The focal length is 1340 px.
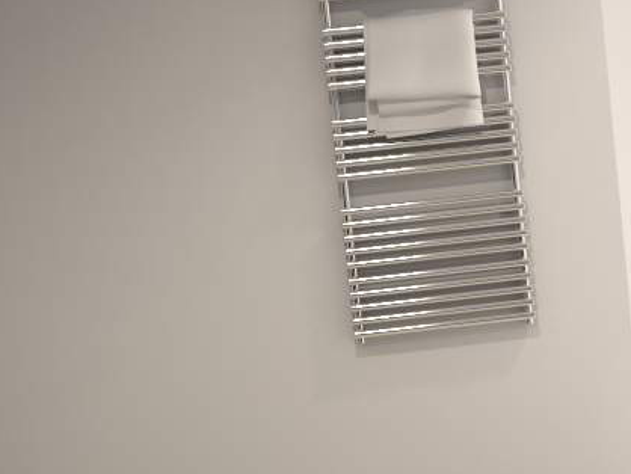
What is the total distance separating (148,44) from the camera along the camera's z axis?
136 inches

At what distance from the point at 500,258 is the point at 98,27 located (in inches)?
46.9

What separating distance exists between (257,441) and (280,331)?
0.97 ft

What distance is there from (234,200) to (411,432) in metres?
0.77

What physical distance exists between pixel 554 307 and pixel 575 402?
261 mm

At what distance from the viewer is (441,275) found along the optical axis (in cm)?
347

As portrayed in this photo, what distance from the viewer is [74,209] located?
11.5 ft

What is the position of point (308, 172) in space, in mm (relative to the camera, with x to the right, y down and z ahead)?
(-17, -167, 3484)

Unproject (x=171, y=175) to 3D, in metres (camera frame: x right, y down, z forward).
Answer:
(-0.37, -0.16, 3.50)

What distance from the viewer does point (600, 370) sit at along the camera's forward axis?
3526 mm

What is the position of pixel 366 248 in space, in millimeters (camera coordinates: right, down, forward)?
(131, 28, 3462)

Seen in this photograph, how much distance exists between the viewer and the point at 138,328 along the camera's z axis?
3556 mm

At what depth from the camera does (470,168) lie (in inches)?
136

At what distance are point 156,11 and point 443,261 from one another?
38.6 inches

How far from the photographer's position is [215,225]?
3.51 m

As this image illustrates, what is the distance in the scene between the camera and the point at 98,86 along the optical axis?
3.47m

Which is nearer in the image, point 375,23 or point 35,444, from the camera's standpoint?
point 375,23

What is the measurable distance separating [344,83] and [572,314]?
855mm

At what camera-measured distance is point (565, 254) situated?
3488 mm
